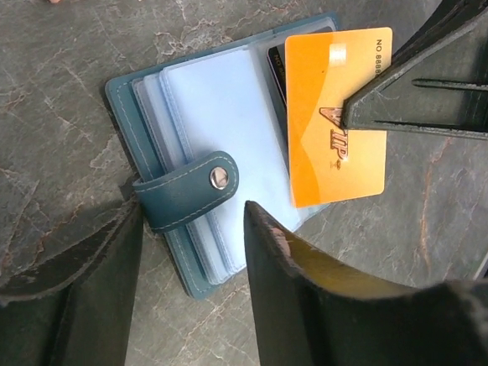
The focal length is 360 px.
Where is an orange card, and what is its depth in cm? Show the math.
Pixel: (337, 60)
Edge pixels: (338, 32), (343, 199)
Size in the image = √((343 - 338)² + (199 - 32)²) = 167 px
Actual size ≈ 8.3 cm
Depth = focal length · actual size / size in the image = 360 · 8.3 / 167 = 17.9 cm
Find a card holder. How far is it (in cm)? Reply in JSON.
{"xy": [181, 183], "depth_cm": 14.0}
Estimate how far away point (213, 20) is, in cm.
17.9
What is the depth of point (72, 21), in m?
0.143
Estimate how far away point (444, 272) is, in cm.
28.7
